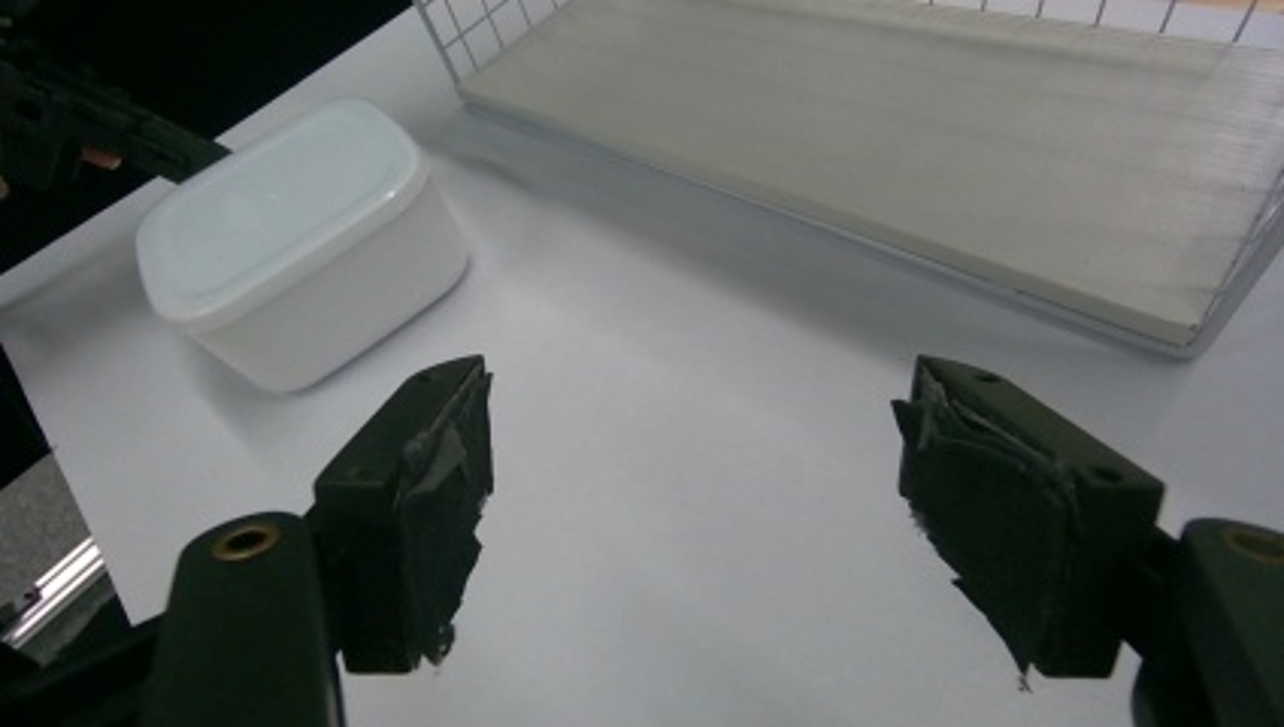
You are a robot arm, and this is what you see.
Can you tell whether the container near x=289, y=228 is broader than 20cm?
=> No
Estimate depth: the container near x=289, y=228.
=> The depth is 27.1cm.
